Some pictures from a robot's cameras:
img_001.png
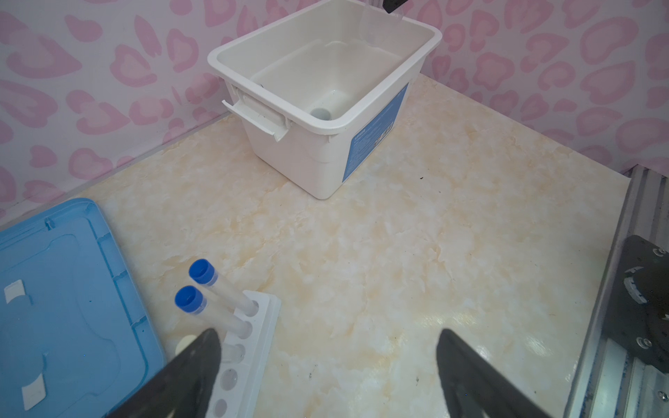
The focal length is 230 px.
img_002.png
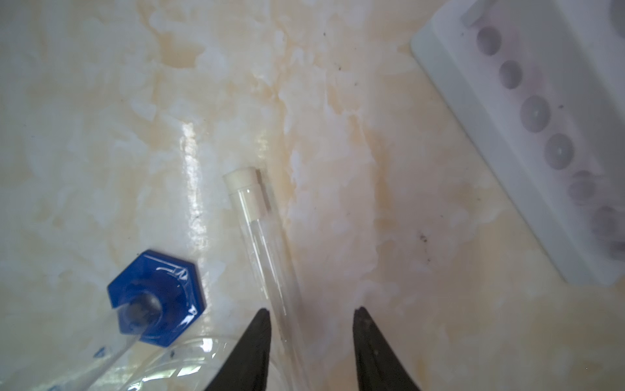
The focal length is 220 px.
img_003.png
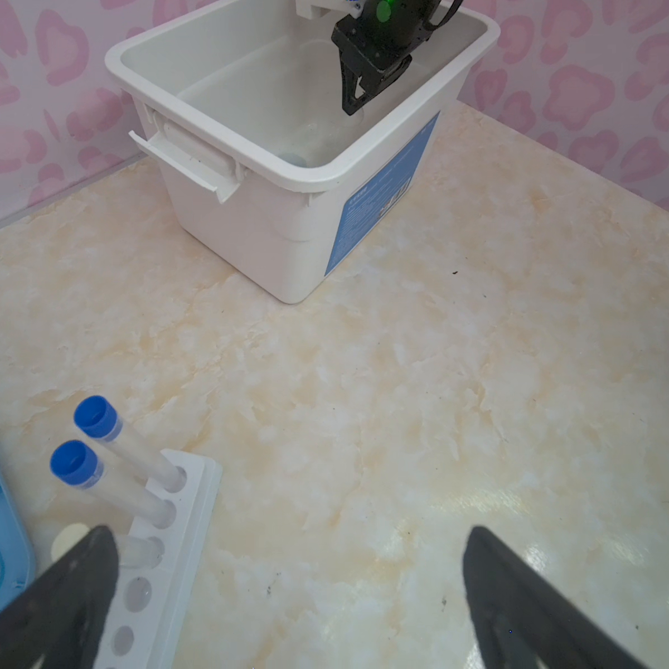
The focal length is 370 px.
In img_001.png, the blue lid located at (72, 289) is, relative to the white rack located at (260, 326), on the left.
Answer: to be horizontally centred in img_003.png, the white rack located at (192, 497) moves right.
